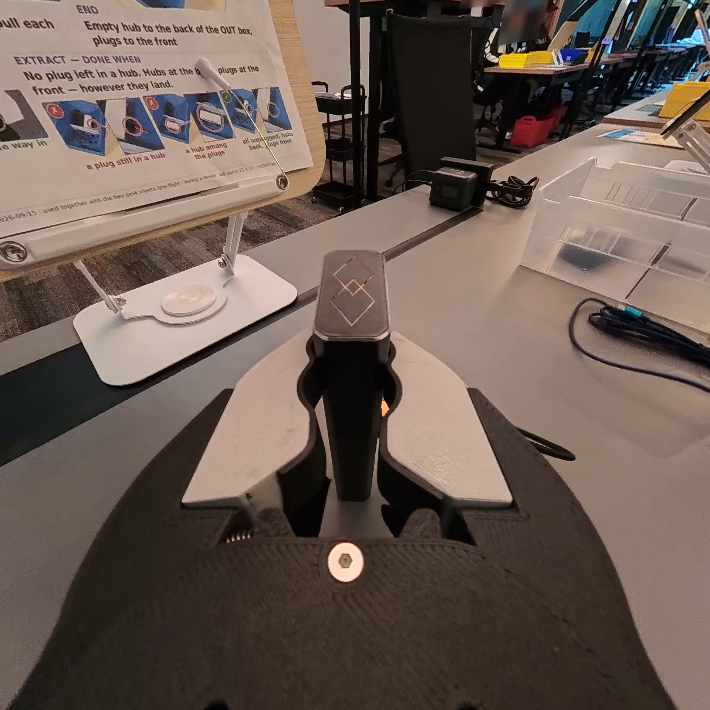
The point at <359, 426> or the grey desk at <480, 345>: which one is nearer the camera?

Looks like the point at <359, 426>.

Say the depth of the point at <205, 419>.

8.3cm, roughly.

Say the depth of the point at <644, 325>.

Maybe 32.0cm.

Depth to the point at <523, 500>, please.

Depth: 6.3cm.

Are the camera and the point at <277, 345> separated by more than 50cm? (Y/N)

N

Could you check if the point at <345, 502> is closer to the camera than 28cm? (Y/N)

Y

